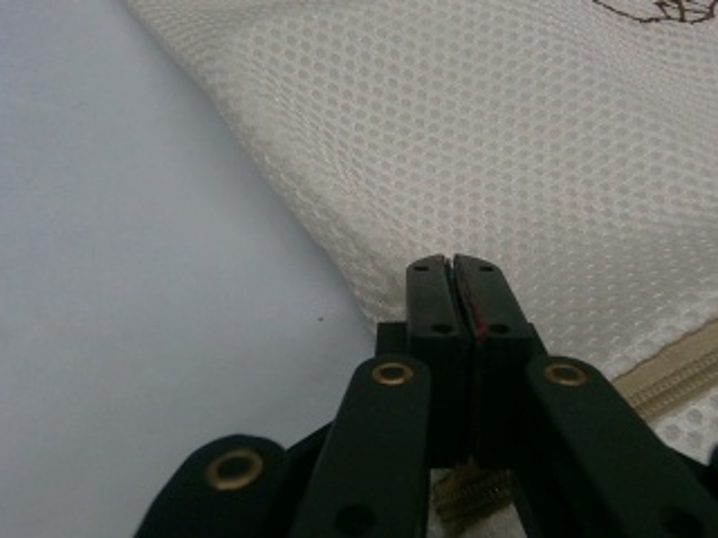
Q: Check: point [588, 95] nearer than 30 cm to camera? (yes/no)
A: Yes
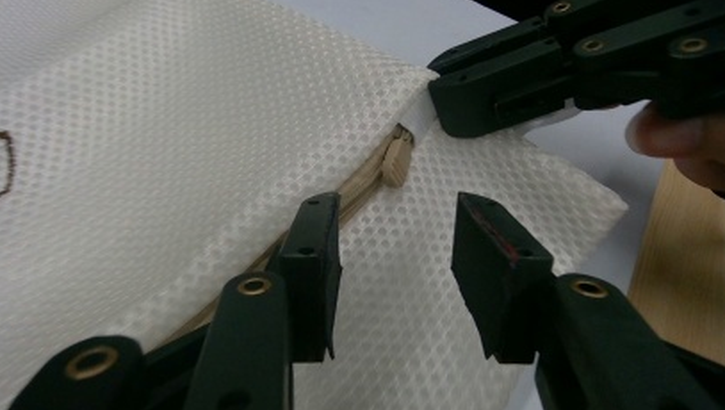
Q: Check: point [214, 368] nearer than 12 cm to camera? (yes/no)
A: Yes
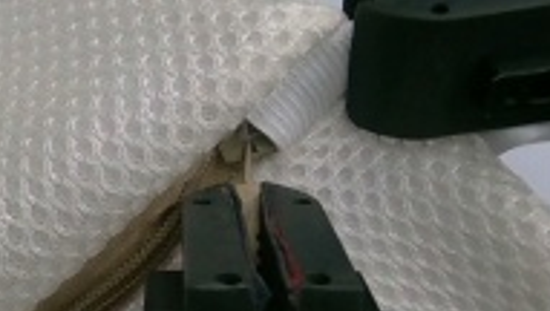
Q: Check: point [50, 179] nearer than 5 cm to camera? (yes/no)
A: No
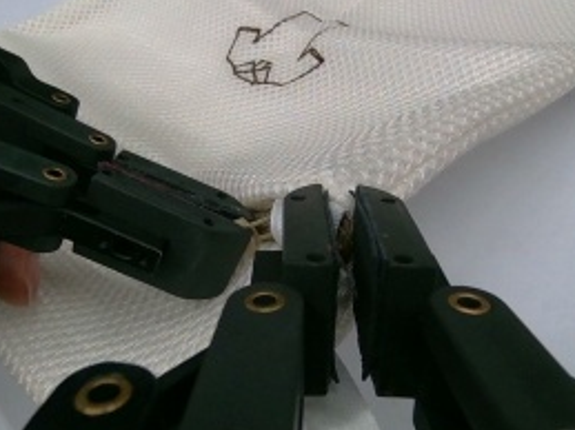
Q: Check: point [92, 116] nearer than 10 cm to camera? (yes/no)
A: No
